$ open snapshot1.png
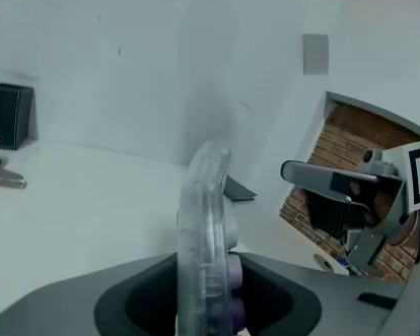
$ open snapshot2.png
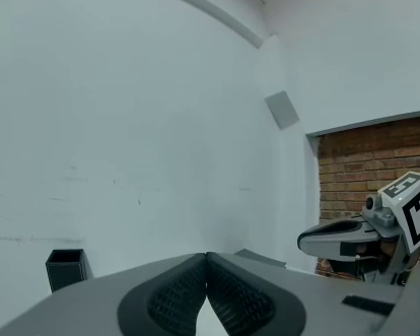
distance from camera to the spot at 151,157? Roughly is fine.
20 inches
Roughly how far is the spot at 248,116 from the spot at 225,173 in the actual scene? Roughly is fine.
15 inches
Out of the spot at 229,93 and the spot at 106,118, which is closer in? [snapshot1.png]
The spot at 106,118
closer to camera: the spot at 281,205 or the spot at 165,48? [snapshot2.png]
The spot at 165,48
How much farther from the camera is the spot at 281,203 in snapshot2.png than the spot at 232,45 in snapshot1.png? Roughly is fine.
19 inches
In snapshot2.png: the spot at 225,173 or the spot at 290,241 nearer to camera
The spot at 225,173
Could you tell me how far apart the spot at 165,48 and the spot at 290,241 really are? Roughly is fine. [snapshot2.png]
50 inches
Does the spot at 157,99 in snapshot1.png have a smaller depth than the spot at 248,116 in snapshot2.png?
Yes
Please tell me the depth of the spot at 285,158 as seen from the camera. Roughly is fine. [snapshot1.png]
34 inches
